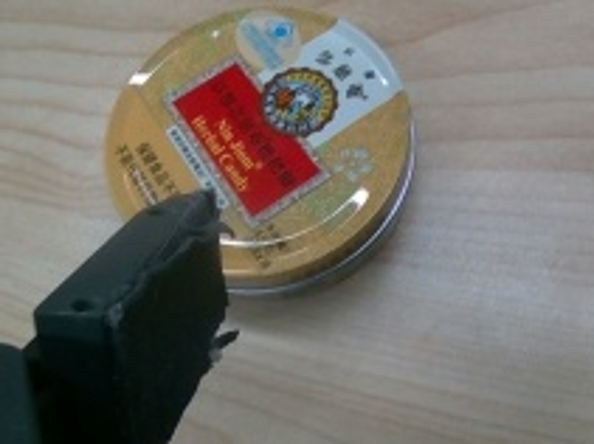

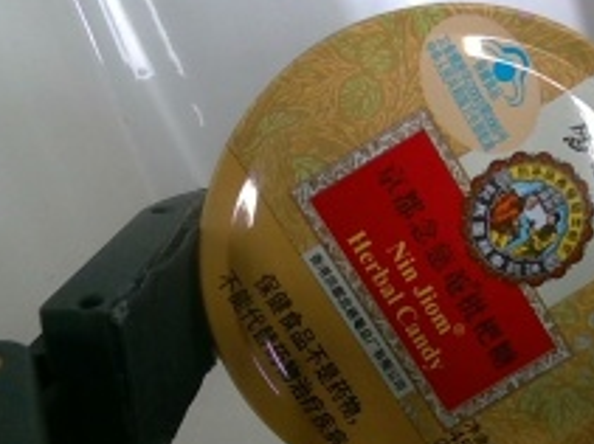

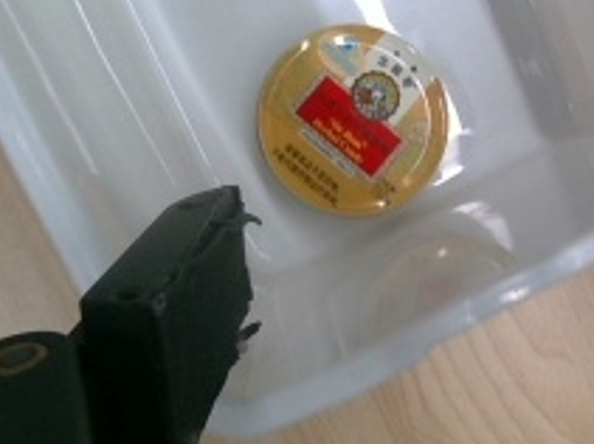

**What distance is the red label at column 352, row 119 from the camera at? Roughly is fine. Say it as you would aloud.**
Two hundred sixteen millimetres

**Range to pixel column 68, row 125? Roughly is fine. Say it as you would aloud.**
Two hundred forty-four millimetres

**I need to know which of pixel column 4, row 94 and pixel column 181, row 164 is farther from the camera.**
Pixel column 181, row 164

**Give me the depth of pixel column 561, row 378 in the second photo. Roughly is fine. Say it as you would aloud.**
Eighty-two millimetres

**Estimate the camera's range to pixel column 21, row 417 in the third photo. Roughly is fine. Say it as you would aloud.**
Sixty-three millimetres

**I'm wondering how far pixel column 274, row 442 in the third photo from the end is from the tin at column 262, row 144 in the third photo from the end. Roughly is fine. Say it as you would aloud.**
Sixty-six millimetres

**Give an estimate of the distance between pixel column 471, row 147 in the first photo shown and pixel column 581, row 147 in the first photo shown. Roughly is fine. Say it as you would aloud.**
Twenty-eight millimetres

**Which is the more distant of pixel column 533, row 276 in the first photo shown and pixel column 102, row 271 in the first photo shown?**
Pixel column 533, row 276 in the first photo shown

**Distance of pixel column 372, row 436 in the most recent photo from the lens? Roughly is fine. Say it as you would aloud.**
Two hundred fifty-seven millimetres

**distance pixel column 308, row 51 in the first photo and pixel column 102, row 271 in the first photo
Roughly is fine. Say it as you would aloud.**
Eighty-six millimetres

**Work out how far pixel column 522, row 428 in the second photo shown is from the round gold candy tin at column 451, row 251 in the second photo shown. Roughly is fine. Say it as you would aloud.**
Twenty-eight millimetres

